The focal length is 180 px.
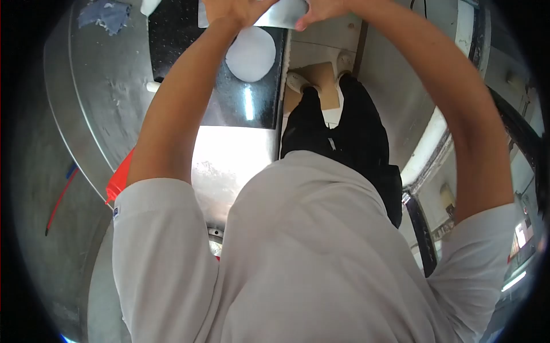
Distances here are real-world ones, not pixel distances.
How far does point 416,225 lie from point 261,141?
682 millimetres

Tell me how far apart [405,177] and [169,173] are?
68.1 cm

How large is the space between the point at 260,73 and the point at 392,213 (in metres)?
0.422

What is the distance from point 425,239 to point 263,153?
2.210ft

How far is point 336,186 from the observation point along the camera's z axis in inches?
12.81

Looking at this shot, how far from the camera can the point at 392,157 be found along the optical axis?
1.940ft

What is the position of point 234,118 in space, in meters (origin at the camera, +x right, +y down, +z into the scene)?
(-0.108, -0.134, 0.384)

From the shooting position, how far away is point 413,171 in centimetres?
50.8

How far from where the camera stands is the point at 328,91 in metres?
1.155

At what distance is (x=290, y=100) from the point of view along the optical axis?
4.386 feet

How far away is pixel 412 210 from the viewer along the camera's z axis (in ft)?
1.751

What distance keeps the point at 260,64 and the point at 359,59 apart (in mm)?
971

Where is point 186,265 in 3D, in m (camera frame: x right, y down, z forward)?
(-0.076, 0.072, 0.112)

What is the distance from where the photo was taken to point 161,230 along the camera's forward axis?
0.107m

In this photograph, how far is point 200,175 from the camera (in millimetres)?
574

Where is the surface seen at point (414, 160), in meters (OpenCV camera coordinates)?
(0.469, -0.054, 0.483)

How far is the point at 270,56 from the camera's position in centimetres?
28.5
